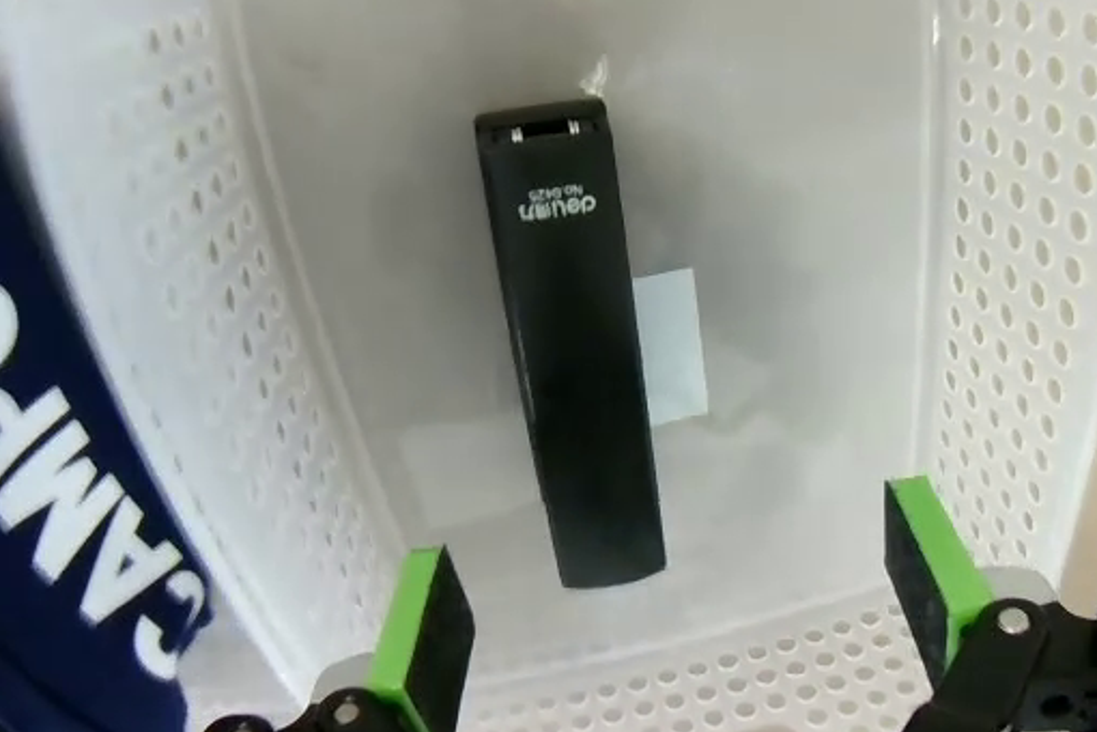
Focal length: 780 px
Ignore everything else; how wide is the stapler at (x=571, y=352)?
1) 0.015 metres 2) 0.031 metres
2

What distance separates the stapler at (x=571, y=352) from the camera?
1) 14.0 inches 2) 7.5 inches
2

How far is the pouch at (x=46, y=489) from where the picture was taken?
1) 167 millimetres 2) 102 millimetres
1

